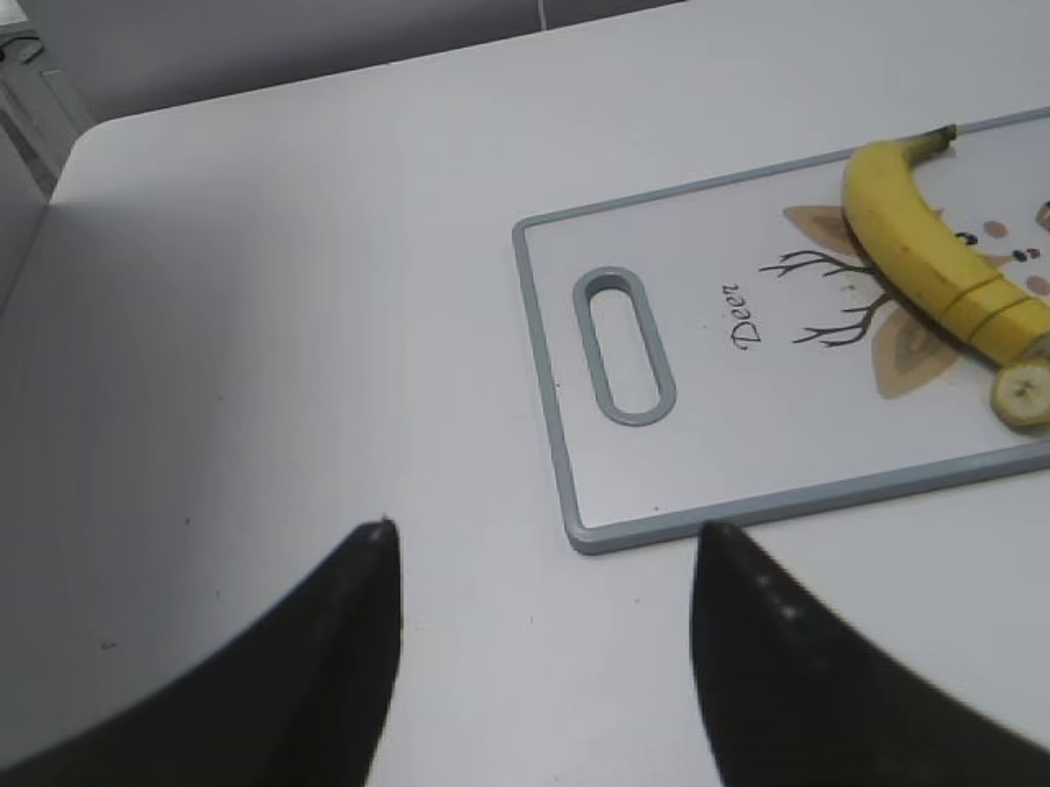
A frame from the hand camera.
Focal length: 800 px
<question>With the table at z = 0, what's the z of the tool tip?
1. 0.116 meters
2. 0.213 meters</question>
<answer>2.</answer>
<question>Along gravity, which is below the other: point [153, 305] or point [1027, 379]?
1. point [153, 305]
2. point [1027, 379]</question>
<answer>1.</answer>
